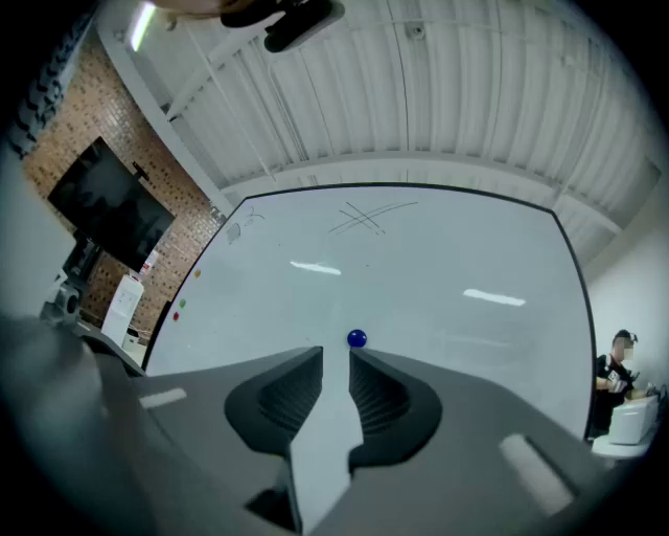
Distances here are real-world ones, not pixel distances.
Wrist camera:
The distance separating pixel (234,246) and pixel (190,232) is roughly two hundred forty-seven centimetres.
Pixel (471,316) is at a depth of twenty centimetres.
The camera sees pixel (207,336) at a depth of thirty-one centimetres.
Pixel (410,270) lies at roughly twenty-seven centimetres from the camera.
